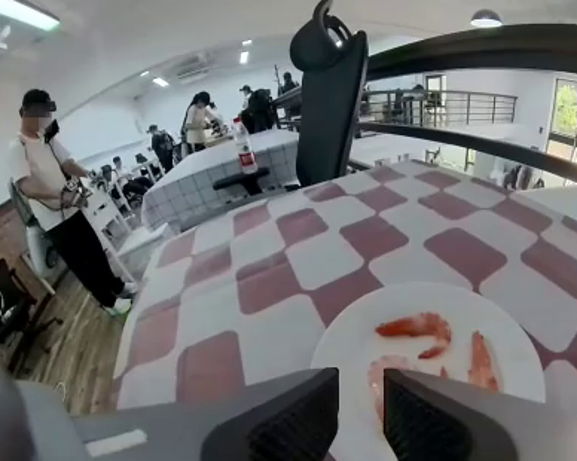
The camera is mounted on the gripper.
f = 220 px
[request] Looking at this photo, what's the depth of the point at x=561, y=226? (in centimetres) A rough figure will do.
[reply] approximately 15 centimetres
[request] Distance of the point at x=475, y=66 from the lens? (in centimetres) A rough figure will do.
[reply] approximately 29 centimetres
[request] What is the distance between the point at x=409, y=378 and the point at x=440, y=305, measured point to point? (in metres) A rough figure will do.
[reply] approximately 0.09 metres
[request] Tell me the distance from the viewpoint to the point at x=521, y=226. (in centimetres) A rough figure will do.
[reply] approximately 18 centimetres
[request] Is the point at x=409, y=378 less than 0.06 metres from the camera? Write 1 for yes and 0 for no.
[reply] 0
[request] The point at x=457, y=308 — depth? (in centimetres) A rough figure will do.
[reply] approximately 13 centimetres
